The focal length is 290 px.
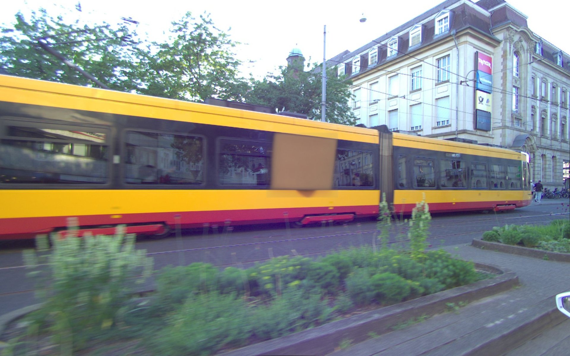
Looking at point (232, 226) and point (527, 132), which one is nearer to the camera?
point (232, 226)

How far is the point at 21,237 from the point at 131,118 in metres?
3.50

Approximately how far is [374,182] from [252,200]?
475 centimetres

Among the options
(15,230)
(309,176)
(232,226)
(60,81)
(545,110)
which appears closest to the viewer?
(15,230)

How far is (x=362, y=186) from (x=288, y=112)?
3.62 m

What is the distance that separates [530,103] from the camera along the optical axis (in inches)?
1448

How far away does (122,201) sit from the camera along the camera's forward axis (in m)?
6.37

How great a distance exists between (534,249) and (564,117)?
52.8m

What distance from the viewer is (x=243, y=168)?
810cm

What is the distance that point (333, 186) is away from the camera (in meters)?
9.40

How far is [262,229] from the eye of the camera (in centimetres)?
823

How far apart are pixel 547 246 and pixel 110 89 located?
9.28 m

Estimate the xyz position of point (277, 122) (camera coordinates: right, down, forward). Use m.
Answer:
(-0.28, -1.58, 8.41)

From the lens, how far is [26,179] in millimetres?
5583

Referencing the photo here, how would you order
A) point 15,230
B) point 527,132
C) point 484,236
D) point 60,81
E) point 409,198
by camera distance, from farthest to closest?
point 527,132 → point 409,198 → point 484,236 → point 60,81 → point 15,230

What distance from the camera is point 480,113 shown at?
31.9 meters

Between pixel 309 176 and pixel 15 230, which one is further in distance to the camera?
pixel 309 176

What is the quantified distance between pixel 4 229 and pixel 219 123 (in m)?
4.61

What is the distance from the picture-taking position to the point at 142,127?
21.9ft

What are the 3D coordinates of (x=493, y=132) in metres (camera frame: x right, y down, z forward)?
(23.22, -5.14, 32.94)

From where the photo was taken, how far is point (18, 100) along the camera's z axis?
5444 mm

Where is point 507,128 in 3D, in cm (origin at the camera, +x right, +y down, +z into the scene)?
(2474, -559, 3285)

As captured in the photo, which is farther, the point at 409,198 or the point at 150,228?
the point at 409,198
